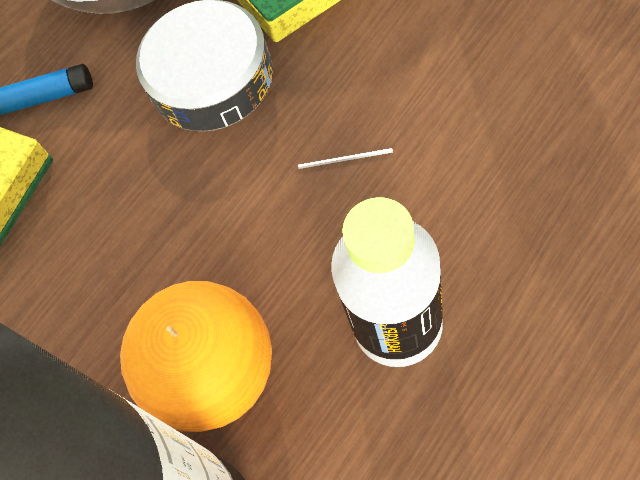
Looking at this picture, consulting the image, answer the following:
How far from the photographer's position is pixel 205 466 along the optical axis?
13.66 inches

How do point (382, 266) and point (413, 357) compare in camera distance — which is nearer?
point (382, 266)

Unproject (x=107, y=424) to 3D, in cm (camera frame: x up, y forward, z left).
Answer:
(-5.6, 24.4, 6.5)

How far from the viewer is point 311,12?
0.543m

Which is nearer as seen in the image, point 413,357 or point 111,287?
point 413,357

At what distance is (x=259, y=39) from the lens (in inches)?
20.02

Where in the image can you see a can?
[205, 65]

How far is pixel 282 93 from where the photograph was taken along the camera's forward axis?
53.0cm

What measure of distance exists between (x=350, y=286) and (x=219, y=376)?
82 mm

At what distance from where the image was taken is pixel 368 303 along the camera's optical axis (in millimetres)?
361

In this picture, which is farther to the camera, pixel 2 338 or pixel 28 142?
pixel 28 142

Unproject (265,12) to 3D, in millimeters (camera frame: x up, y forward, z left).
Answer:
(148, 524, 36)

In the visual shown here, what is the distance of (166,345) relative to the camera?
0.391m

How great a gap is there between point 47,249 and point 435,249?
265mm

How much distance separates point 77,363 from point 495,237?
256 millimetres

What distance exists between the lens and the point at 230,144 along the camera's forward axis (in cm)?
52.0

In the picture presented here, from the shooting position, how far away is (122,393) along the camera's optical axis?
461mm

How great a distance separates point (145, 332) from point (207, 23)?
0.728ft
